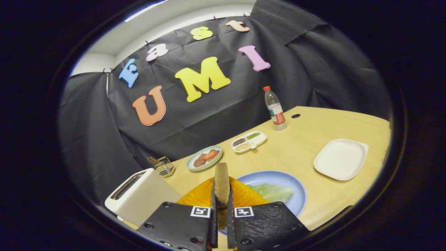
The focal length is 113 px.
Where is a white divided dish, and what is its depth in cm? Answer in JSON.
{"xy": [248, 141], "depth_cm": 53.1}
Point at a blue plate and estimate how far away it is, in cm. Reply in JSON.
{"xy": [295, 194], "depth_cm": 14.3}
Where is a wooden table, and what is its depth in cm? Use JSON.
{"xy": [303, 150], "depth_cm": 28.7}
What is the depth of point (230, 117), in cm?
83.8
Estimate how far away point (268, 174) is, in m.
0.233
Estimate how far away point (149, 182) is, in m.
0.169
